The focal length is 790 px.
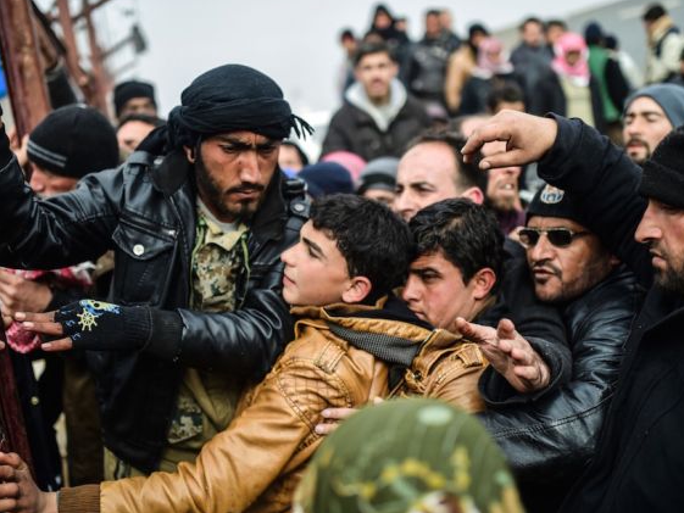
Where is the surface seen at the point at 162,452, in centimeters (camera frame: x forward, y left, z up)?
(289, 65, -72)

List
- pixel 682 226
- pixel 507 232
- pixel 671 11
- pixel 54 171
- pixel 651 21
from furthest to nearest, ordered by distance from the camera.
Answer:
pixel 671 11 > pixel 651 21 > pixel 507 232 > pixel 54 171 > pixel 682 226

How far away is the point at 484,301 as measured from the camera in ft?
10.3

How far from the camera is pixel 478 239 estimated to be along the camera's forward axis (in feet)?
9.86

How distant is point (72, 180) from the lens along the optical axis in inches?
144

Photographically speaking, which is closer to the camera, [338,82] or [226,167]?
[226,167]

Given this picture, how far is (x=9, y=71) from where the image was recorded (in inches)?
170

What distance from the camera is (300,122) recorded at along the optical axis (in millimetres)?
2966

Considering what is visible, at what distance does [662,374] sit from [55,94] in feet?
15.2

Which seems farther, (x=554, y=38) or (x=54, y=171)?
(x=554, y=38)

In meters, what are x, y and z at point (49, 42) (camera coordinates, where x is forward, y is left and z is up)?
(5.76, 2.12, 1.56)

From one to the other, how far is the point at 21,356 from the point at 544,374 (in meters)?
2.06

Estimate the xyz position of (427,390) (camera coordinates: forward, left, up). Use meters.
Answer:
(2.44, -0.26, -0.41)

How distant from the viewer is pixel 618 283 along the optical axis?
9.42 feet

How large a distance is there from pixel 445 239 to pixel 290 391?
0.90 meters

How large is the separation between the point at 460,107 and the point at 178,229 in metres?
7.63

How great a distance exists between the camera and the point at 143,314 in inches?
96.8

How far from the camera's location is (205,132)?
2.73 metres

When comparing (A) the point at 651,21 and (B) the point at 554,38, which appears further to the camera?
(B) the point at 554,38

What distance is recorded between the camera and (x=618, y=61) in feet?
28.2

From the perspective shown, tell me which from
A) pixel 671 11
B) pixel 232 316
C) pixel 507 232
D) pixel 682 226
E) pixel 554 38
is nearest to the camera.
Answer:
pixel 682 226

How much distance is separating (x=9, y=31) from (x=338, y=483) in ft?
13.1

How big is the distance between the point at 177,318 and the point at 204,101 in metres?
0.75
